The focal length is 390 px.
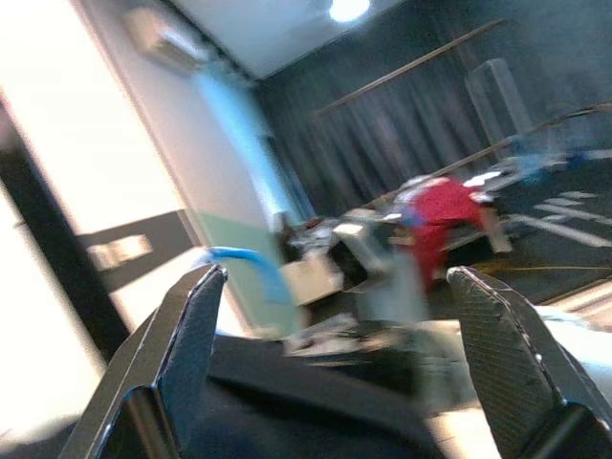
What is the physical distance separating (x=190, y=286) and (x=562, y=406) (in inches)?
3.04

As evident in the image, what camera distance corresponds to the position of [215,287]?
0.324 feet

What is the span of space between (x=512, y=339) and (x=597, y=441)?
2.1 cm

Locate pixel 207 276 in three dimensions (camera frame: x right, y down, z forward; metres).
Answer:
(-0.024, 0.012, 0.096)

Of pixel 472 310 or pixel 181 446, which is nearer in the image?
pixel 181 446

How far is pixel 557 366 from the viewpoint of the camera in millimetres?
69

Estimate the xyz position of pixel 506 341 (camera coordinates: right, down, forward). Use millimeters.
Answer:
(43, 24, 82)

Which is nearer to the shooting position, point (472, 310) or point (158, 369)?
point (158, 369)

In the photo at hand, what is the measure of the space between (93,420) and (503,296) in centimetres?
8.5

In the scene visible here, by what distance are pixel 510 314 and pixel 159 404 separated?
0.072 meters

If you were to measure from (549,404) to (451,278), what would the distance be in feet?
0.176

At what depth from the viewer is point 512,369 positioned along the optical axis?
7.9 centimetres

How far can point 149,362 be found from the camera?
0.071 m

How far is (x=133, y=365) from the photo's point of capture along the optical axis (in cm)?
7.1

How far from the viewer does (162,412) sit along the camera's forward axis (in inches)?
2.67

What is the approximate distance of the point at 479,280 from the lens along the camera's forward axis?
0.326 ft

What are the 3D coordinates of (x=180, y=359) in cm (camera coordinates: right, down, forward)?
(-2.4, 2.5, 7.5)

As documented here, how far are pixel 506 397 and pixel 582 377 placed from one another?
17 millimetres

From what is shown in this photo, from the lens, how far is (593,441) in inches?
2.57

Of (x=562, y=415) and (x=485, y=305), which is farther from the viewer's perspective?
(x=485, y=305)

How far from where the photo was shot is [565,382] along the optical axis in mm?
67
